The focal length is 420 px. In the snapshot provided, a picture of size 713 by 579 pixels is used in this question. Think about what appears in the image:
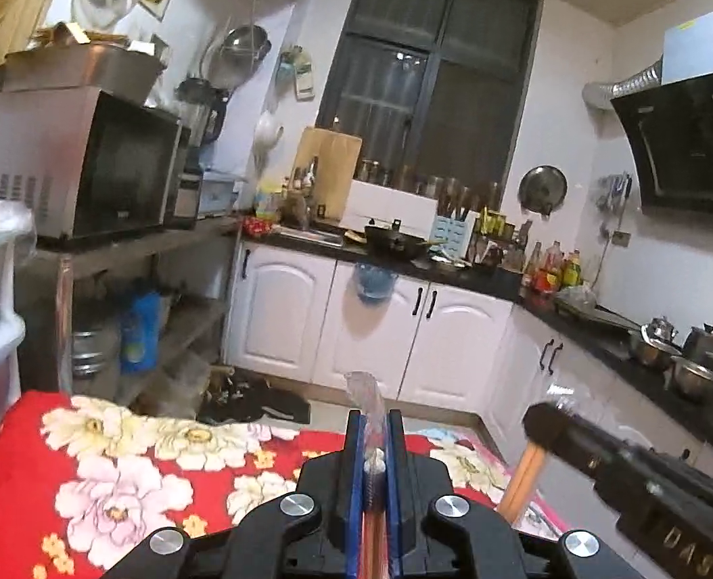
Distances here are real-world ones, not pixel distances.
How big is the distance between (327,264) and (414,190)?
0.830 m

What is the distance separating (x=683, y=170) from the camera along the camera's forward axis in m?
1.255

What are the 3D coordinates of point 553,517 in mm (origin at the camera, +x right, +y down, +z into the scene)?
(307, 351, 527)

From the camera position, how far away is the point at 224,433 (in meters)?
0.563

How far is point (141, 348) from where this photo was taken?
0.950m

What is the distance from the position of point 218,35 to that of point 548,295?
1.996 m

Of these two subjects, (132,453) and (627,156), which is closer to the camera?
(132,453)

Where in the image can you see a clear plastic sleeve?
(366,391)

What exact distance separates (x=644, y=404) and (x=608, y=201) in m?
1.513

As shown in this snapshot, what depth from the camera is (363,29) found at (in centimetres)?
218.7

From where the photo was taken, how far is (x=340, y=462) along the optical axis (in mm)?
90

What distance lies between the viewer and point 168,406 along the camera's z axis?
4.063ft

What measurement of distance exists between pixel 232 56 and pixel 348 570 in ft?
6.707

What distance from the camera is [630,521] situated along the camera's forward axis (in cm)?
9.4

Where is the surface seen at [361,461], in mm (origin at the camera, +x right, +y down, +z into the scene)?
(1, 40, 92)

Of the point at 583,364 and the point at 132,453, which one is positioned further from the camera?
the point at 583,364

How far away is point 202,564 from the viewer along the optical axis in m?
0.060

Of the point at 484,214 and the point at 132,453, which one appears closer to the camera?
the point at 132,453
